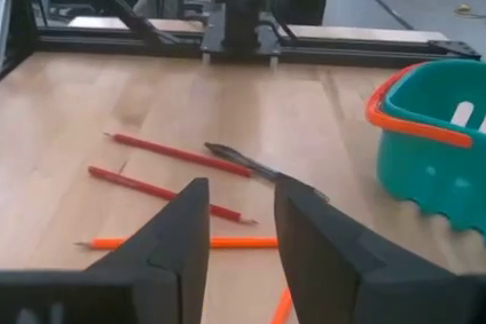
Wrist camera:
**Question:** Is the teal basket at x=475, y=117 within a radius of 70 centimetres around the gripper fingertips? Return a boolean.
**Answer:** True

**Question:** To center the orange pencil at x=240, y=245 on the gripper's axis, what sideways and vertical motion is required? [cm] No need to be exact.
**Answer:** 1 centimetre to the right, 13 centimetres down

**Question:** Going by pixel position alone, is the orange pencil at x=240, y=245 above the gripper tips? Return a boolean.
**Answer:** False

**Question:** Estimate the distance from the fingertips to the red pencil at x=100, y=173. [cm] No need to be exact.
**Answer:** 29 centimetres

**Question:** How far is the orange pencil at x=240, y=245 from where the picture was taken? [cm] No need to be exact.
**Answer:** 30 centimetres

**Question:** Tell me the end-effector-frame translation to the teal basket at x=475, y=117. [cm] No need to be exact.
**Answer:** 26 centimetres right, 5 centimetres down and 27 centimetres forward

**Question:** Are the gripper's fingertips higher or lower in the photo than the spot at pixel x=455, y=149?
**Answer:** Lower

